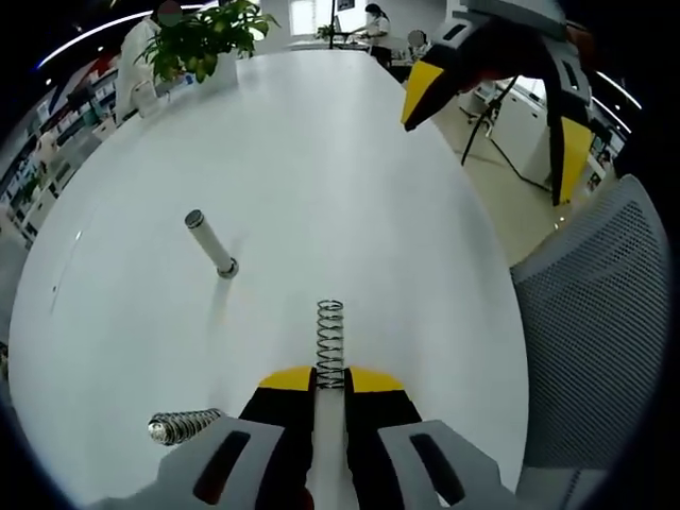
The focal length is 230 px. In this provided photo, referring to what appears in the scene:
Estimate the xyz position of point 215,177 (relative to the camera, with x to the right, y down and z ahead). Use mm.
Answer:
(-133, -97, 212)

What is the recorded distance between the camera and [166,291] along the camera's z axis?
5.66 inches

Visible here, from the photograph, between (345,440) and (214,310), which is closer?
(345,440)

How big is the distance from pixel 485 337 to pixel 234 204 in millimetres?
237

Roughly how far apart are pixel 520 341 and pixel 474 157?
2.272 metres

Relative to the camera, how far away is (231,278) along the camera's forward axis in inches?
5.96

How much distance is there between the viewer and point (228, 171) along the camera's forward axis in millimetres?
217

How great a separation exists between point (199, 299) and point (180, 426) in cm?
9.9

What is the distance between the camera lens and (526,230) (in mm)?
1265

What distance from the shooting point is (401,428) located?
0.173 feet

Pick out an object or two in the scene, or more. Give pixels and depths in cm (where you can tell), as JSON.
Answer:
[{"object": "grey mesh chair", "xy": [594, 340]}, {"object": "spring", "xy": [182, 424], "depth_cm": 6.3}]

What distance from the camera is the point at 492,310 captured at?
14.0cm

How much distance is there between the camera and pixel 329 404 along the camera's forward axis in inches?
4.42

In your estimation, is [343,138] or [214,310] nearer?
[214,310]

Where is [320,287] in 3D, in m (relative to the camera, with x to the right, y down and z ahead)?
(-0.009, 0.015, 0.150)

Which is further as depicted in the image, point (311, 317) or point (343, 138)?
point (343, 138)

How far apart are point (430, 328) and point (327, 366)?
71mm

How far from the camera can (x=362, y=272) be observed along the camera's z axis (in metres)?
0.155
